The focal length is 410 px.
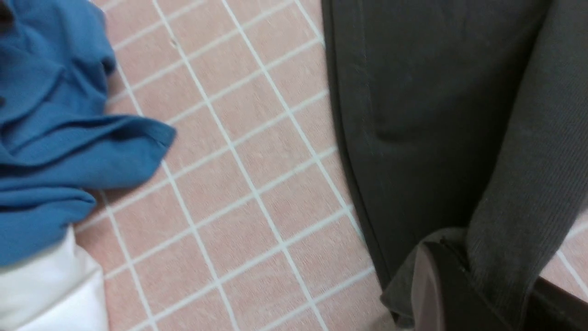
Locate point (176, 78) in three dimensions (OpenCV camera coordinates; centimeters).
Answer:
(-9.2, -7.1, 32.2)

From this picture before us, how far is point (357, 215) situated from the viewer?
272mm

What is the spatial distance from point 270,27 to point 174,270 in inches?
7.62

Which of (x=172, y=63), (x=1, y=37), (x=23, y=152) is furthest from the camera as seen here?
(x=172, y=63)

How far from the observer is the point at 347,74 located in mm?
301

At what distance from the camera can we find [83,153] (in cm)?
26.1

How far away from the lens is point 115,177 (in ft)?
0.910

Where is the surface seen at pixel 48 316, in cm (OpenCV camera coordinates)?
(-14.8, 8.7, 25.0)

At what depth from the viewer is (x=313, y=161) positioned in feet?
0.944

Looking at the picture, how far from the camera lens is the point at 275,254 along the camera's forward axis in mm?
273

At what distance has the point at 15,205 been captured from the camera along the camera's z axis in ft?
0.772

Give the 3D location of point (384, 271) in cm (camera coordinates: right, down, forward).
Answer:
(5.5, 6.3, 25.9)

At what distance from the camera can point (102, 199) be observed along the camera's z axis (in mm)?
301

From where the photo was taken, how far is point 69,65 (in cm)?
28.7

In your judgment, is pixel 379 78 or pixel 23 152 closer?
pixel 23 152

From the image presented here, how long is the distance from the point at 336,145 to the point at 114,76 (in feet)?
0.606

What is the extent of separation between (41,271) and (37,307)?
2.2 centimetres

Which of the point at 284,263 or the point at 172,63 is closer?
the point at 284,263

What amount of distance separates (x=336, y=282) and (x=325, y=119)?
0.112 m

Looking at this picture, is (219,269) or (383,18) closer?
(219,269)

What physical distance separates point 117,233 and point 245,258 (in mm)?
95

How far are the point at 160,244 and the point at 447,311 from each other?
9.26 inches

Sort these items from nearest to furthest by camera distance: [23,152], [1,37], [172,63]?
[23,152] → [1,37] → [172,63]
